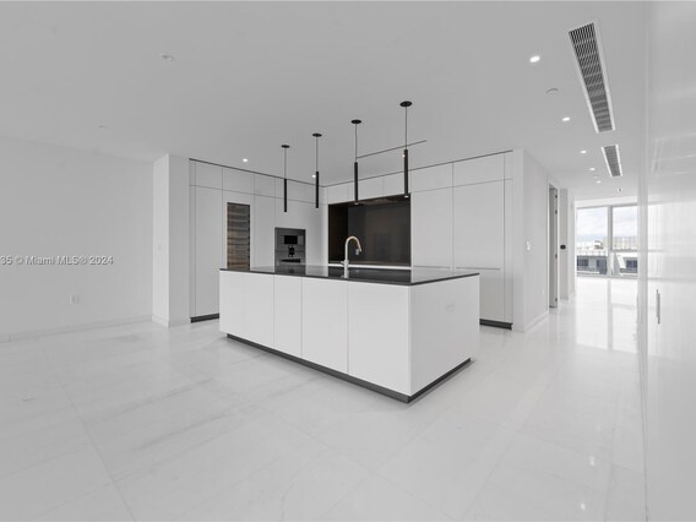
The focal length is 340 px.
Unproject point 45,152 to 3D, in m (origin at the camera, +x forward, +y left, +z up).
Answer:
(5.06, 4.50, 1.61)

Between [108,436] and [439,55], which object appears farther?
[439,55]

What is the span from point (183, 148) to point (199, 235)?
148 centimetres

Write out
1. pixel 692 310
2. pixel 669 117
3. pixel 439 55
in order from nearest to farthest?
pixel 692 310
pixel 669 117
pixel 439 55

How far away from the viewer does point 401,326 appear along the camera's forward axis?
276 centimetres

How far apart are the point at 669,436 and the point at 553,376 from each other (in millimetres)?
2787

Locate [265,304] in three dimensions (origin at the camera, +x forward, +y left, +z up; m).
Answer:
(4.06, 0.99, -0.52)

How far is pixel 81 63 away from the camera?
2891 millimetres

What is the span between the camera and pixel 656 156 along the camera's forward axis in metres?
1.45

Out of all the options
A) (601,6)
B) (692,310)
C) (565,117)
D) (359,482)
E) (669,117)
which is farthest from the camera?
(565,117)

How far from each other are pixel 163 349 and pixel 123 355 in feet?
1.41

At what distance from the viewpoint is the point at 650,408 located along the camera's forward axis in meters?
1.60

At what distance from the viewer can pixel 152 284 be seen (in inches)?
244

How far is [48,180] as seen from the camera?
5091 millimetres

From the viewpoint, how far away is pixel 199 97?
3.55m

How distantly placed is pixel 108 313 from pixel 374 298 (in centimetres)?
509

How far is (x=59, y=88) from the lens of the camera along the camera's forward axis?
11.0ft

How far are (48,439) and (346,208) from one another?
22.6 ft

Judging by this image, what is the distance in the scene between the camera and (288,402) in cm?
280

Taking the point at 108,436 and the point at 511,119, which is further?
the point at 511,119

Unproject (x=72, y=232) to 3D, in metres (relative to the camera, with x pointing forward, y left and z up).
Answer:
(5.32, 4.30, 0.45)

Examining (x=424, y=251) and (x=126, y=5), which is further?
(x=424, y=251)

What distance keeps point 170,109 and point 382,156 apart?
3136 millimetres
